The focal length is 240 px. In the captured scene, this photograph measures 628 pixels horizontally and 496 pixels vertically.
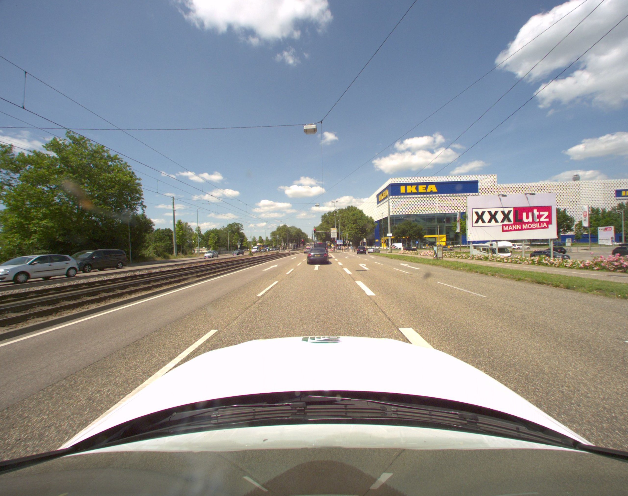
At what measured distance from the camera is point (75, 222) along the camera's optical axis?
28.2 metres

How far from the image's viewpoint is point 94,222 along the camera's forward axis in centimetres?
2680

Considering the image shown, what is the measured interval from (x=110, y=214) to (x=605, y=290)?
1560 inches

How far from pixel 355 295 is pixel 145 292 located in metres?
7.58

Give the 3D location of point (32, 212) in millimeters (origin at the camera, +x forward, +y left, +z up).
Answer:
(22459, 26081, 3207)

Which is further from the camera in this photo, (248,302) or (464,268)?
(464,268)

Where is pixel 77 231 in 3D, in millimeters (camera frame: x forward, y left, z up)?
(27357, 26750, 1889)

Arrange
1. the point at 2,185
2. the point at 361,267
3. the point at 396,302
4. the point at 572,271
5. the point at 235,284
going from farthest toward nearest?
the point at 2,185, the point at 361,267, the point at 572,271, the point at 235,284, the point at 396,302

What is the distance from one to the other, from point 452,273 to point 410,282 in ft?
14.8

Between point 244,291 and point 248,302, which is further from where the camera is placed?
point 244,291

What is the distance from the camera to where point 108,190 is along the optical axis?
1119 inches

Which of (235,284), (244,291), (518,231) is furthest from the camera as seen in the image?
(518,231)

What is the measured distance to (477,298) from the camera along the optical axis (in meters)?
6.60

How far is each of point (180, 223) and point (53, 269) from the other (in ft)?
136

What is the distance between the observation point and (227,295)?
25.4ft

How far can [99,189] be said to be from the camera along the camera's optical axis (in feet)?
87.7

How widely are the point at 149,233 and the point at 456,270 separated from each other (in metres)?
41.0

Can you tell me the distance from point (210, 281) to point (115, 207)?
27055mm

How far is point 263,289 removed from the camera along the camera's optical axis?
8669 millimetres

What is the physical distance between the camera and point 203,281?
11.0 metres

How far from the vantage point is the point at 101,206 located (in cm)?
2581

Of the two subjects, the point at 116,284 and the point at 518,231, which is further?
the point at 518,231

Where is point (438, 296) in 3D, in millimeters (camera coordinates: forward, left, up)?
(7005, -3727, -1411)
